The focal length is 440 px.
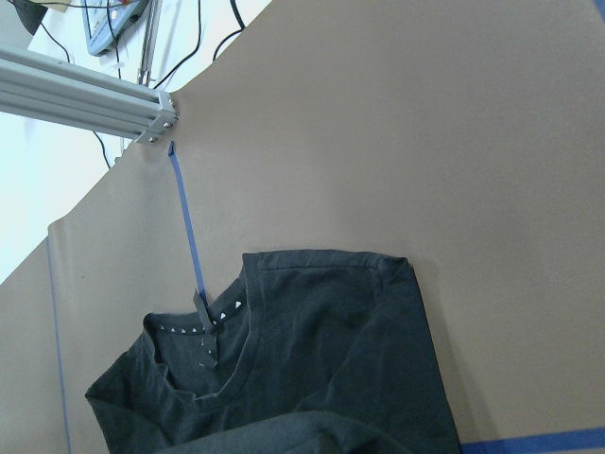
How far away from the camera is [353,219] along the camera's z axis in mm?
341

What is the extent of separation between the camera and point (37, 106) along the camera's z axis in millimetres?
415

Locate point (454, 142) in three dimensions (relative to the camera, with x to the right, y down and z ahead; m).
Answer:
(0.100, -0.056, 0.292)

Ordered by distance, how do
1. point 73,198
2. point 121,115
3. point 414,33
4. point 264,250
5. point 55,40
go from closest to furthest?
point 414,33
point 264,250
point 121,115
point 73,198
point 55,40

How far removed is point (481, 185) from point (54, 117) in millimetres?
405

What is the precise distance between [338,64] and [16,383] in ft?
2.75

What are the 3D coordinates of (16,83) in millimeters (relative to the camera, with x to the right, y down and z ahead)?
(-252, -125, 382)

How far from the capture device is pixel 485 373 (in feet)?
0.88

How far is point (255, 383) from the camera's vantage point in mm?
392

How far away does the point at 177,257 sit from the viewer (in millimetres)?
494

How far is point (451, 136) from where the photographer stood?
11.55 inches

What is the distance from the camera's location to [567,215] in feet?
0.81

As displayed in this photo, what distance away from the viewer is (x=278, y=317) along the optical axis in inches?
14.93

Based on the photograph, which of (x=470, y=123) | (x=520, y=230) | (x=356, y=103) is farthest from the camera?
(x=356, y=103)

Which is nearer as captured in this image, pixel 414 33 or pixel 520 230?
pixel 520 230

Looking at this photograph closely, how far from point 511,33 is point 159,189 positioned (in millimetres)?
401

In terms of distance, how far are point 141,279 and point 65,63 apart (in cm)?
25.6

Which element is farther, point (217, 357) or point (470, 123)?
point (217, 357)

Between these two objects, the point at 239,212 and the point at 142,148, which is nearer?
the point at 239,212

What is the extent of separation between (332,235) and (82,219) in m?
0.47

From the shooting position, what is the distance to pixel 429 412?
0.28m

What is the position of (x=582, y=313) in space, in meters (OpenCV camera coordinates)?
(0.153, 0.048, 0.238)

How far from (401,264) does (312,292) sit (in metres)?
0.08
